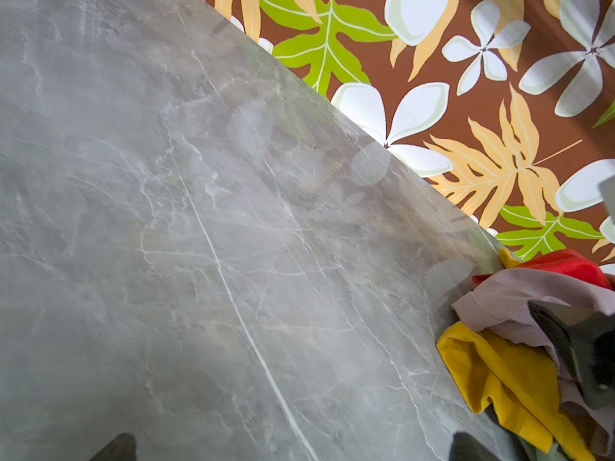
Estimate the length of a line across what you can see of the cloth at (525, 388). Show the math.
True size ≈ 8.1 cm
Edges: (504, 427), (546, 353)
Apparent size = √((546 − 504)² + (427 − 353)²) = 85 px
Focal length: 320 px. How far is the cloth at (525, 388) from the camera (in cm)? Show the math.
Depth = focal length × true size ÷ apparent size = 320 × 8.1 ÷ 85 = 30.5 cm
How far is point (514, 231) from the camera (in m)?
0.60
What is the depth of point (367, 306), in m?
0.29
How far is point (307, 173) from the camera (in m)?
0.34
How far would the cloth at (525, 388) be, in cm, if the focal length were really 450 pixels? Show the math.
Depth = focal length × true size ÷ apparent size = 450 × 8.1 ÷ 85 = 42.9 cm
